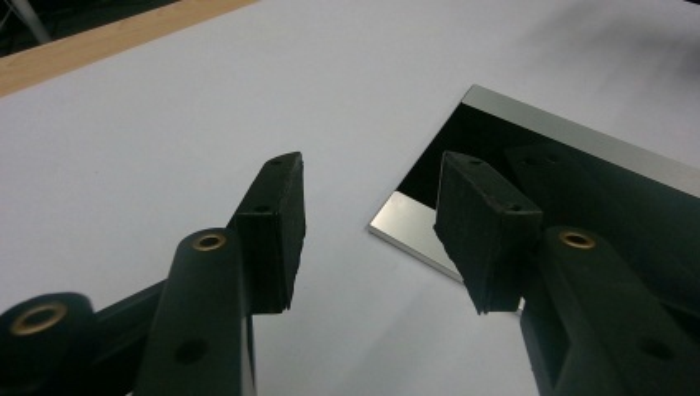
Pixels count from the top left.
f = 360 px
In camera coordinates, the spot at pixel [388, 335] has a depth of 15.9 centimetres.
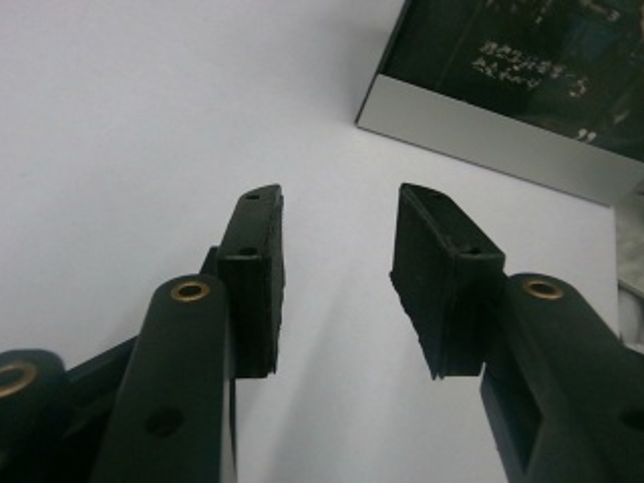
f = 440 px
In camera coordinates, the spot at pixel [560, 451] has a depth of 5.5 centimetres.
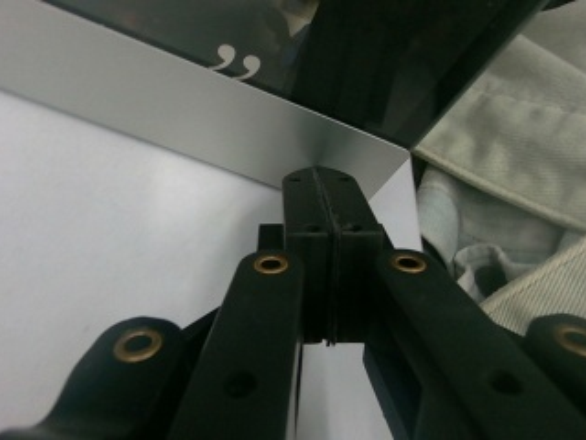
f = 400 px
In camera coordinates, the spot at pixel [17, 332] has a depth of 8.4 centimetres.
